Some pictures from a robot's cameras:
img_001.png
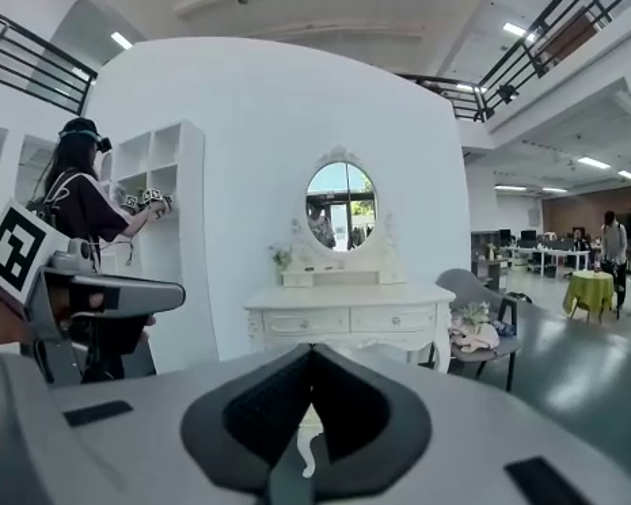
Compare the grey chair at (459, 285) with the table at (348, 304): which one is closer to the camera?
The table is closer.

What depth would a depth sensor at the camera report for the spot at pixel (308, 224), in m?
It's about 1.26 m away.

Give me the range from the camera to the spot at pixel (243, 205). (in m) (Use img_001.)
1.30 m, roughly.

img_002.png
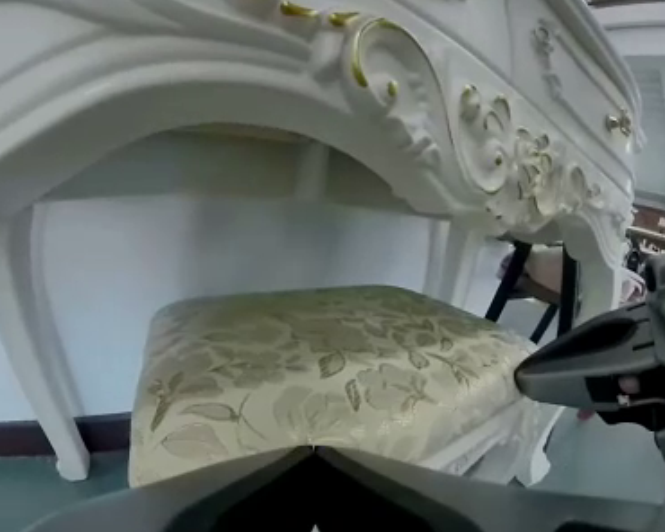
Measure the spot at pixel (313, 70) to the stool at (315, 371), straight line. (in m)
Close to 0.14 m.

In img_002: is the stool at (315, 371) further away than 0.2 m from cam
no

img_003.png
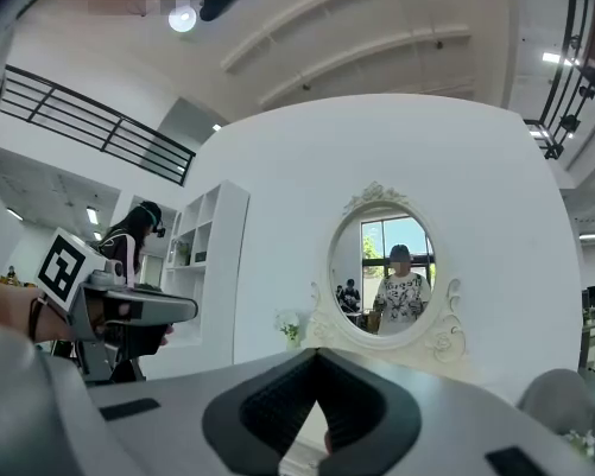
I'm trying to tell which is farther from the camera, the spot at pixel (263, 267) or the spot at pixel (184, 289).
The spot at pixel (184, 289) sits farther back.

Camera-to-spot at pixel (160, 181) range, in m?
Somewhere near 2.81 m.

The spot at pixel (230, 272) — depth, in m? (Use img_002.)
0.51 m.

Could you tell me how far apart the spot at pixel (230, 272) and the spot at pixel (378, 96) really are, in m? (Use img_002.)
They're about 0.48 m apart.

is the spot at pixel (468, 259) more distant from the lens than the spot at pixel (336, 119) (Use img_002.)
yes

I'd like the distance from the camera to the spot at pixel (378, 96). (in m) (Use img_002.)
Around 0.09 m.

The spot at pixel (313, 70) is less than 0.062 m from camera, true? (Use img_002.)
no

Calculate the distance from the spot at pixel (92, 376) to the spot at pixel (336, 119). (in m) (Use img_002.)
About 0.64 m.

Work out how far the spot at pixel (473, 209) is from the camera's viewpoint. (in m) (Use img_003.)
About 0.51 m from the camera.

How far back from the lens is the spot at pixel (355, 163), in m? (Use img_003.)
The camera is 0.89 m from the spot at pixel (355, 163).

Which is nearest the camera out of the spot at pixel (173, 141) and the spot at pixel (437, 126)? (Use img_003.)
The spot at pixel (437, 126) is nearer the lens.

